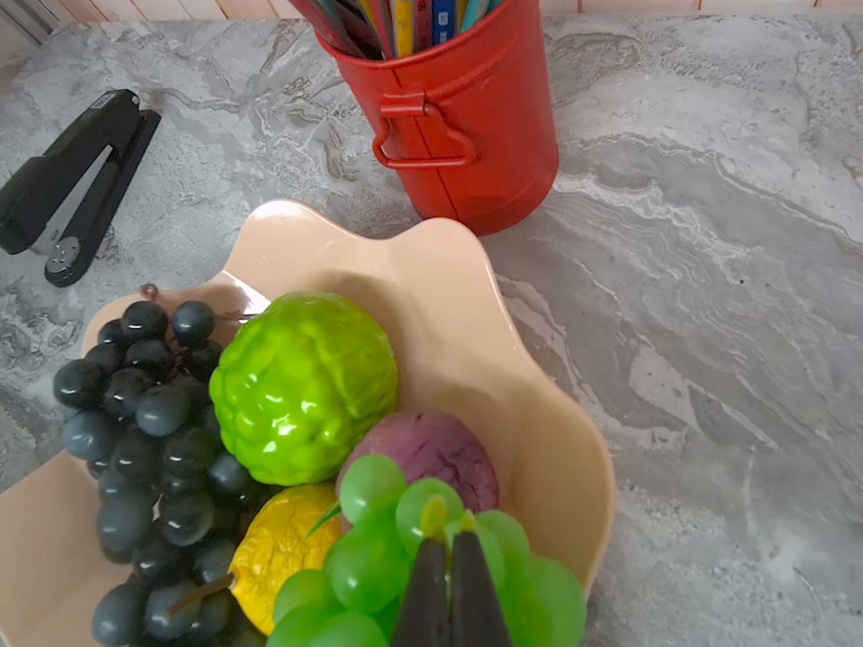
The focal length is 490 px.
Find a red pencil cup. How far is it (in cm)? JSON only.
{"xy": [457, 104], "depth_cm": 19.7}
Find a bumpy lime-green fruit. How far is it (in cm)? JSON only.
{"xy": [305, 374], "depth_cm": 17.7}
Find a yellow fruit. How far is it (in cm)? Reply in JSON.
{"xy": [276, 552], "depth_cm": 17.6}
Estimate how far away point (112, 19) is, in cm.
55.7
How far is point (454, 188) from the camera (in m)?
0.240
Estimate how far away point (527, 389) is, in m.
0.181
